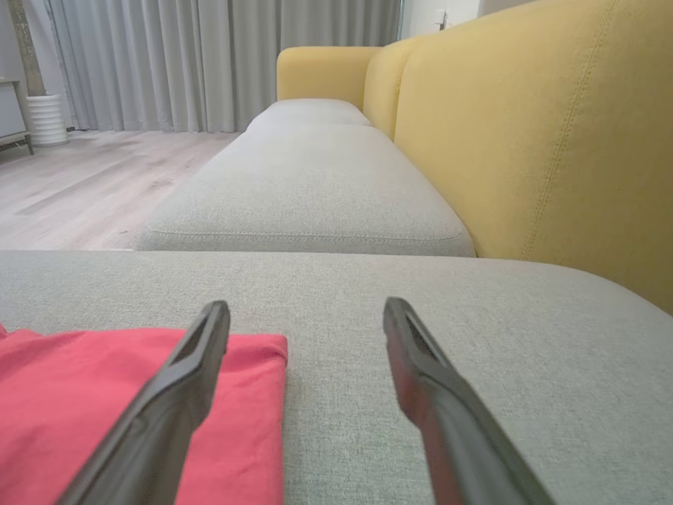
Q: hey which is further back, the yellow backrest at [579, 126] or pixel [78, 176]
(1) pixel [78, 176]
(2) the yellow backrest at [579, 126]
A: (1) pixel [78, 176]
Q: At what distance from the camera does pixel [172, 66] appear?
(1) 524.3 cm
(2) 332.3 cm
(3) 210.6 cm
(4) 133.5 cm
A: (2) 332.3 cm
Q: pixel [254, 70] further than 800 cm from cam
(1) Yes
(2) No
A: (2) No
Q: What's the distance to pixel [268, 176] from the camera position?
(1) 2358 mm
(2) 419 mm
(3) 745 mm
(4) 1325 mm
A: (3) 745 mm
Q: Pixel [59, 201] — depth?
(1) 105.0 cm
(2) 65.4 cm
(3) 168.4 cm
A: (3) 168.4 cm
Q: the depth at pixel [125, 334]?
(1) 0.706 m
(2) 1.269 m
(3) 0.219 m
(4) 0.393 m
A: (3) 0.219 m
